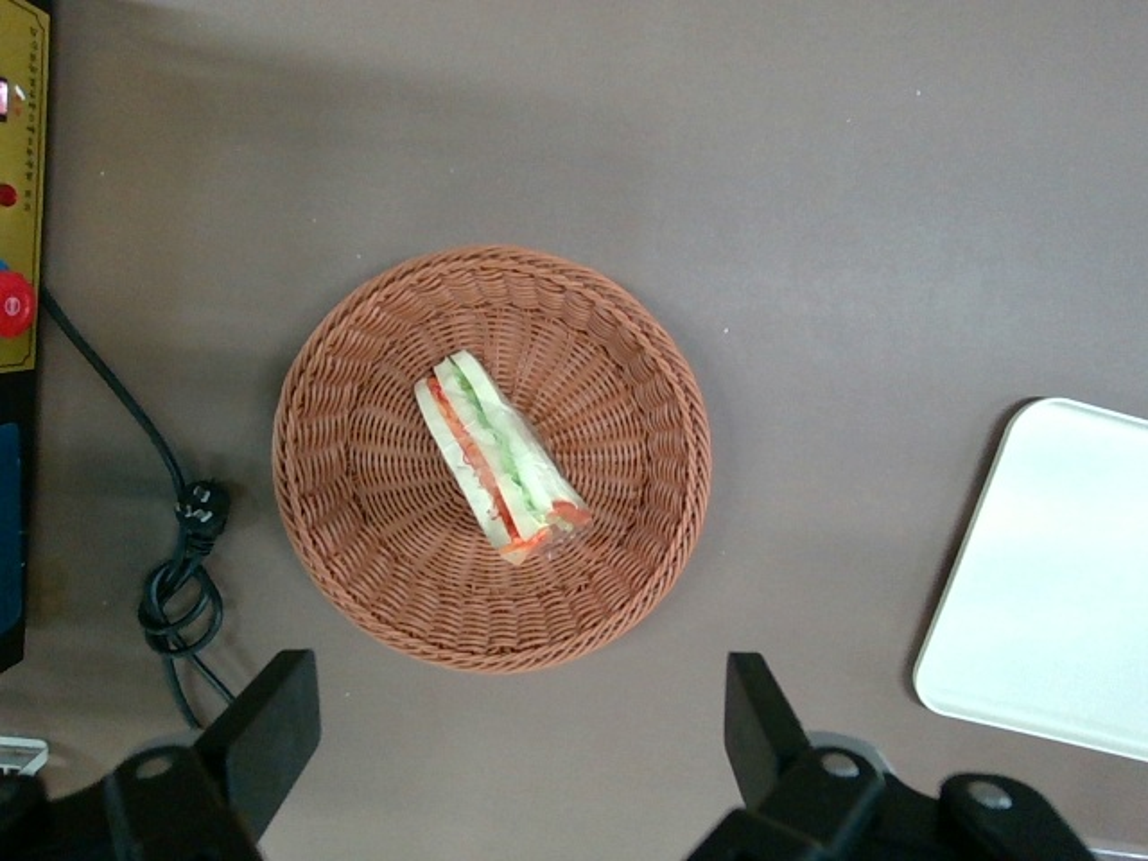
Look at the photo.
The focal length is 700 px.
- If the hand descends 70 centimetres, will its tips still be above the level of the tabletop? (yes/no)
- no
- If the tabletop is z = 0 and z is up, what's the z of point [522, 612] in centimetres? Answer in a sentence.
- It's 2.4 centimetres up.
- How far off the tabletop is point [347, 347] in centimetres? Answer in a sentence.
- It's 4.1 centimetres up.
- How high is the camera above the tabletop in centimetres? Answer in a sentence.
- The camera is at 51.0 centimetres.
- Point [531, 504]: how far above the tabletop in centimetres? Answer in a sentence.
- It's 11.8 centimetres up.
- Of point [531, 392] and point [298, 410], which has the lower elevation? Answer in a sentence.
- Point [531, 392] is lower.
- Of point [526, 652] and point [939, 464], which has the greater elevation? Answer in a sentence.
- Point [526, 652] is higher.
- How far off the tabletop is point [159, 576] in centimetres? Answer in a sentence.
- It's 1.6 centimetres up.
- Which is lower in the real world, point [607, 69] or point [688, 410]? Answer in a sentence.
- Point [607, 69] is lower.
